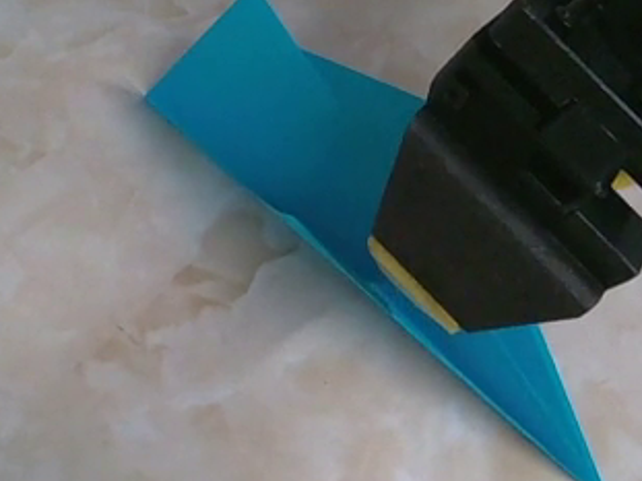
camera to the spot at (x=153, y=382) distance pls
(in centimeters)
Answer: 25.1 centimeters.
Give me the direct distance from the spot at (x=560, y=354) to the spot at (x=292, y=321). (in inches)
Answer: 3.8 inches.
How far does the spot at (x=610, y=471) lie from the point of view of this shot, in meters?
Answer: 0.271 meters.
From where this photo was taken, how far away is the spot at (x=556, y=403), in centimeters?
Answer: 26.8 centimeters.
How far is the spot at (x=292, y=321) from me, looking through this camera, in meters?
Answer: 0.272 meters.
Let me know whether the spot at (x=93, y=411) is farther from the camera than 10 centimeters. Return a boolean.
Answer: True
